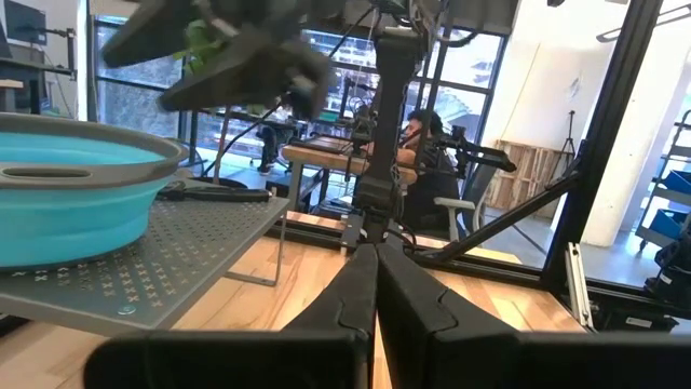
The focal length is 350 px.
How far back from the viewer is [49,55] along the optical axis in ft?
11.790

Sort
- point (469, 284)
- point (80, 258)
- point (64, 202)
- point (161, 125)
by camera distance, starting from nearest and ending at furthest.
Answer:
point (64, 202), point (80, 258), point (469, 284), point (161, 125)

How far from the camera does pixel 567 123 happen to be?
13.802ft

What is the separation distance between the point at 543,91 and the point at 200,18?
476.1 cm

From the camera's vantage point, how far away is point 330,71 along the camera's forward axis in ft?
0.815

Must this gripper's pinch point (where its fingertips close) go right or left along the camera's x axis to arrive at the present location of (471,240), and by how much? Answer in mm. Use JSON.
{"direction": "right", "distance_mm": 228}

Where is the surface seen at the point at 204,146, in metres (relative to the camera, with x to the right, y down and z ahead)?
(-1.814, -0.653, 4.420)

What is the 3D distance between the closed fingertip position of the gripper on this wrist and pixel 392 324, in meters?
0.030

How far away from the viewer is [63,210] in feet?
0.686

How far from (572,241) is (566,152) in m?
4.324

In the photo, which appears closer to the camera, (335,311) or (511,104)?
(335,311)

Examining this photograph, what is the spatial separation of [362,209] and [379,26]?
32.9 centimetres

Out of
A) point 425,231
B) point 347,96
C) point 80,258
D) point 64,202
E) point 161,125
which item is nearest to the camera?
point 64,202

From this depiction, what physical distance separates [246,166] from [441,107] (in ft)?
8.316

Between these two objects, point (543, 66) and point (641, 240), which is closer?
point (641, 240)

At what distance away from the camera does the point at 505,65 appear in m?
4.194

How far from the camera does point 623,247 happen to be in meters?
3.885

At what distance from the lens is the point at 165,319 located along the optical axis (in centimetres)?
21.3

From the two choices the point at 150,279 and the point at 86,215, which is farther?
the point at 150,279

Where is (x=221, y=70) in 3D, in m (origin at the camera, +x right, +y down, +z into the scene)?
(-0.083, -0.083, 0.228)

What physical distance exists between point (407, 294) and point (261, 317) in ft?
1.387

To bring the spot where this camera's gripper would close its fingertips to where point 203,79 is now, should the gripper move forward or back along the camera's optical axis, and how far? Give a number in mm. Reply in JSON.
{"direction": "forward", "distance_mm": 114}

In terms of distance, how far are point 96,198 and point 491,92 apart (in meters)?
4.706

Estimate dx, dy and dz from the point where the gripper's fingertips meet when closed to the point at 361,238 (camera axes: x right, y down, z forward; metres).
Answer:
(0.017, 0.062, 0.600)

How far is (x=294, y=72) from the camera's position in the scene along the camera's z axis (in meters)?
0.251

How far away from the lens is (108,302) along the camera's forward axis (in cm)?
21.6

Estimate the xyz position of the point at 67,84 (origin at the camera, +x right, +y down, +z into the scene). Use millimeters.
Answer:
(-3012, -1216, 3717)
